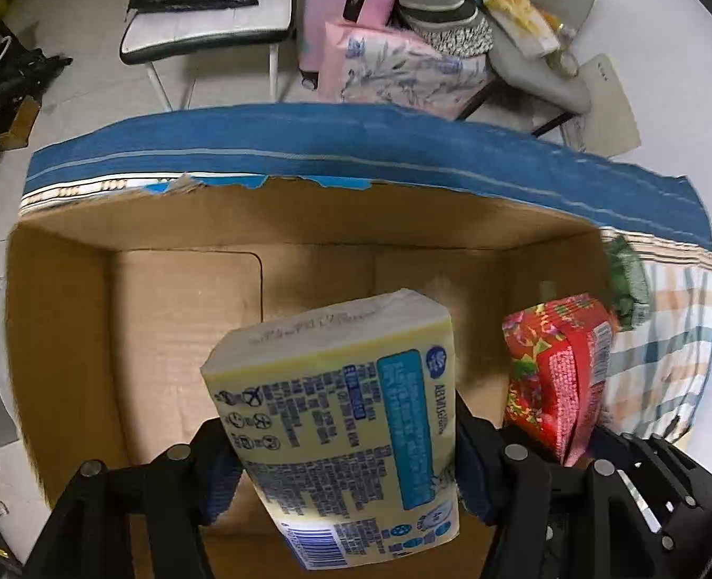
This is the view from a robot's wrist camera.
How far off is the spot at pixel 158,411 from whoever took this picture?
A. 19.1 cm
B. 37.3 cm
A.
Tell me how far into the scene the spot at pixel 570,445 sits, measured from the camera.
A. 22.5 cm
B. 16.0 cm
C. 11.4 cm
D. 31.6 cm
C.
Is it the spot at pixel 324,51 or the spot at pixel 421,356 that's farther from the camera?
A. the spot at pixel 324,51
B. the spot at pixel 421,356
A.
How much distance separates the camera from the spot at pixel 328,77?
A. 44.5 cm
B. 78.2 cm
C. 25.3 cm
B.
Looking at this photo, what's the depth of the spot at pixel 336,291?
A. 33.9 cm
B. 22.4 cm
B.
